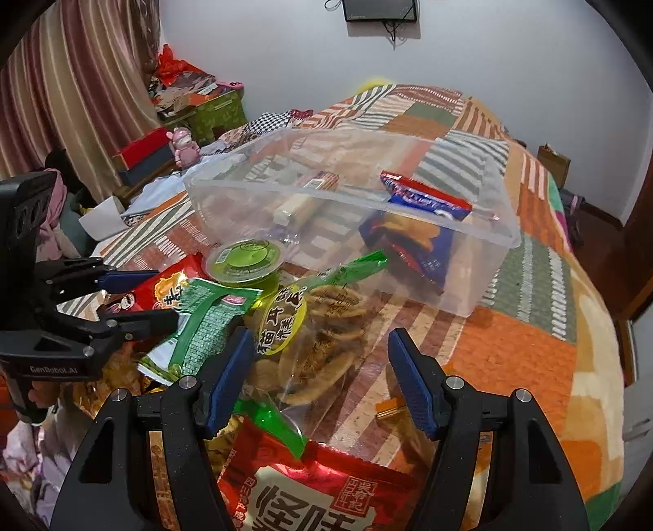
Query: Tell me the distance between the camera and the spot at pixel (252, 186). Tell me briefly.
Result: 166 mm or so.
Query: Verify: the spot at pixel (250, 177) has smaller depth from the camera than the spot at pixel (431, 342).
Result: no
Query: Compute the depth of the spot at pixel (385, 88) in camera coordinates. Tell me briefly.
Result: Roughly 555 mm from the viewpoint.
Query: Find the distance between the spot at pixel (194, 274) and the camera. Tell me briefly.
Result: Roughly 164 mm from the viewpoint.
